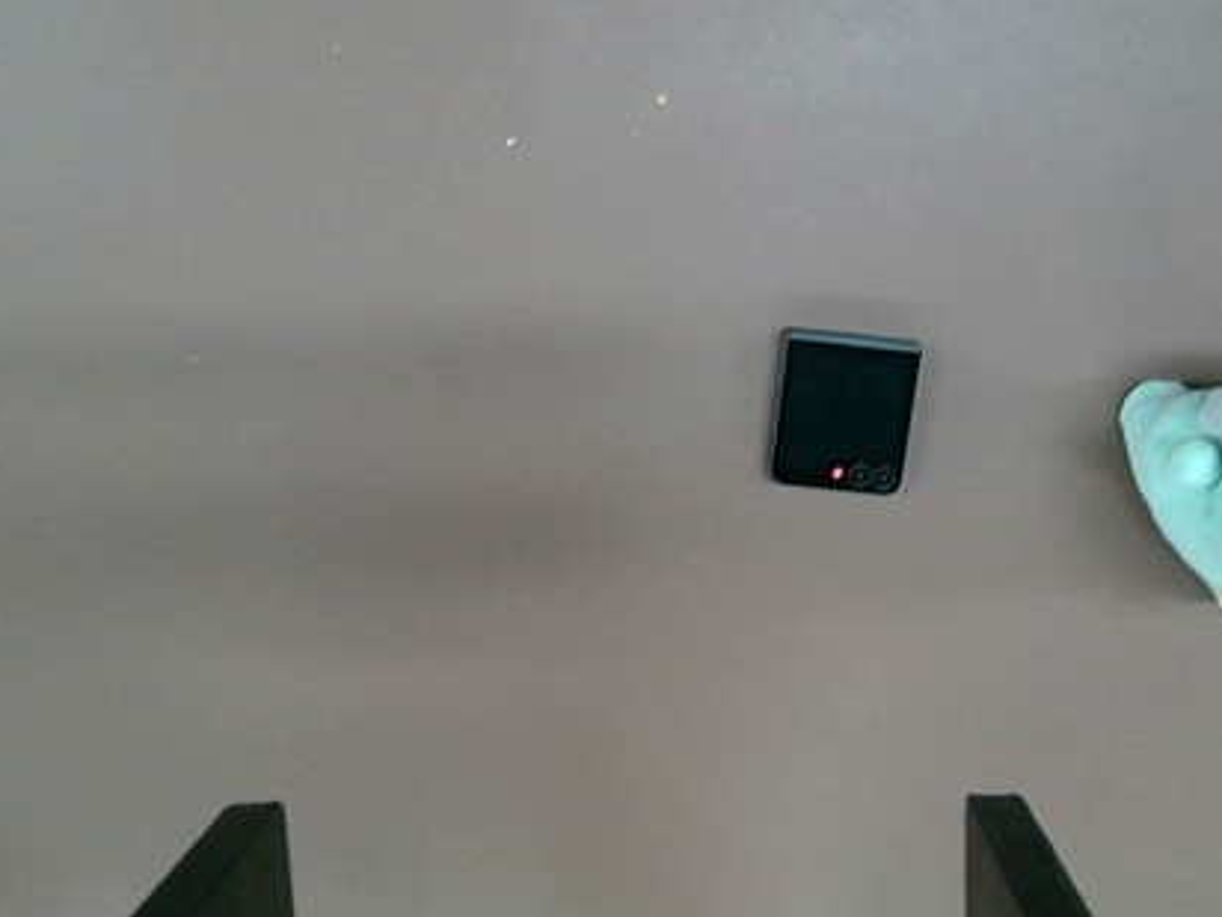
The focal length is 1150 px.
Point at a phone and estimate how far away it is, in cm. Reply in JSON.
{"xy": [846, 408], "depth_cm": 60.7}
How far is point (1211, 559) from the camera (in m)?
0.564
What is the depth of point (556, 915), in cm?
67.9
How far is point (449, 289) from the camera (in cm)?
60.3
